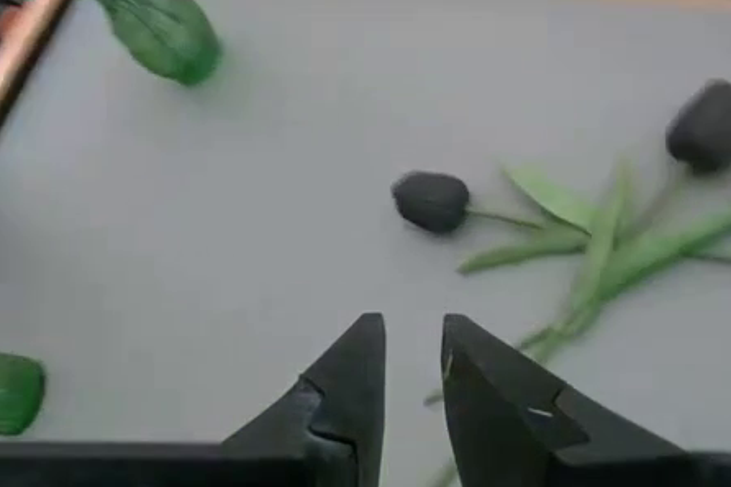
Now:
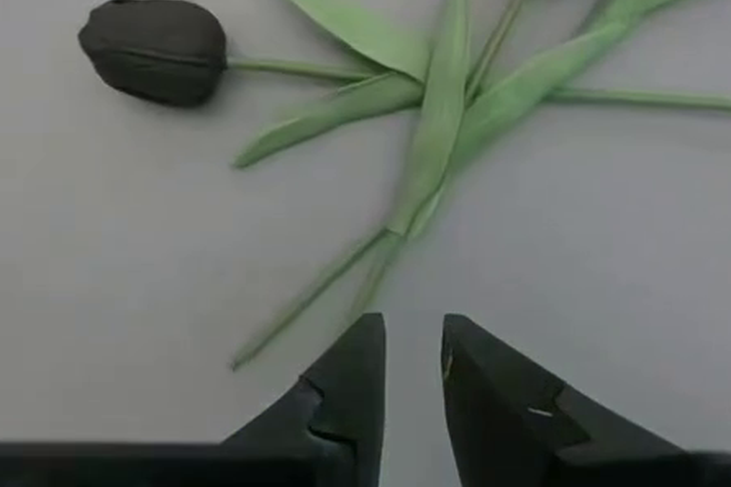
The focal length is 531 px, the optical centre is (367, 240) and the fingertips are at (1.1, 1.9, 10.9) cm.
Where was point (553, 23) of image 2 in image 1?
[704, 207]
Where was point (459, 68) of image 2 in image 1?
[614, 221]
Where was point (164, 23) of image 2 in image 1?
[436, 184]
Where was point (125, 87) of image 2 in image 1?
[406, 216]
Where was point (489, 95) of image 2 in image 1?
[633, 244]
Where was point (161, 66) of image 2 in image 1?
[428, 206]
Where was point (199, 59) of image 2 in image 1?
[451, 205]
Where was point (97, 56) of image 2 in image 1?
[398, 197]
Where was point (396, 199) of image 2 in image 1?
[562, 310]
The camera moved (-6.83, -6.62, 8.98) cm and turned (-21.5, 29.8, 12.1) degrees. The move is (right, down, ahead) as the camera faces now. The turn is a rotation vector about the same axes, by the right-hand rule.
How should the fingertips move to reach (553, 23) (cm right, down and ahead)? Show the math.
Match in image 1: (704, 207)
Lens distortion: small
With the camera's turn undone = (704, 207) rotated by (21.5, -29.8, -12.1) degrees = (373, -28)
Parallax in x = 373 - 553 = -180 px
Pixels from centre = 373 - 367 = 6 px
Depth = (focal length * move right - pixels from centre * move ahead) / parallax = (531 * (-6.83) - 6 * 8.98) / (-180) = (-3626.73 - 53.88) / (-180) = -3680.61 / (-180) = 20.4 cm
Right of the camera = (x - centre x) * depth / focal length = (553 - 367) * 20.4 / 531 = 7.1 cm
Down from the camera = (y - centre y) * depth / focal length = (23 - 240) * 20.4 / 531 = -8.3 cm
Offset = (right, down, depth) - fingertips = (7.1, -8.3, 20.4) - (1.1, 1.9, 10.9) = (6.0, -10.2, 9.5) cm
Would closing now pinch that exact spot? no
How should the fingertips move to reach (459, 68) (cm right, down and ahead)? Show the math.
Match in image 1: (614, 221)
Lens distortion: small
With the camera's turn undone = (614, 221) rotated by (21.5, -29.8, -12.1) degrees = (298, -7)
Parallax in x = 298 - 459 = -161 px
Pixels from centre = 298 - 367 = -69 px
Depth = (focal length * move right - pixels from centre * move ahead) / parallax = (531 * (-6.83) - (-69) * 8.98) / (-161) = (-3626.73 - (-619.62)) / (-161) = -3007.11 / (-161) = 18.7 cm
Right of the camera = (x - centre x) * depth / focal length = (459 - 367) * 18.7 / 531 = 3.2 cm
Down from the camera = (y - centre y) * depth / focal length = (68 - 240) * 18.7 / 531 = -6.1 cm
Offset = (right, down, depth) - fingertips = (3.2, -6.1, 18.7) - (1.1, 1.9, 10.9) = (2.1, -8.0, 7.8) cm
Would closing now pinch that exact spot? no
